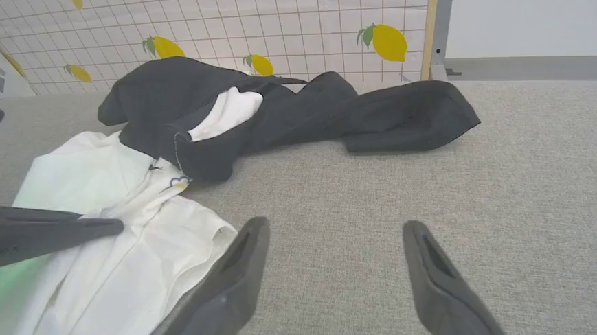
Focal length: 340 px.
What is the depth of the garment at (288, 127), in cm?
29.5
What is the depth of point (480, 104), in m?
0.32
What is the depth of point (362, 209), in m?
0.24
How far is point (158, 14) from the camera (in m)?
0.80
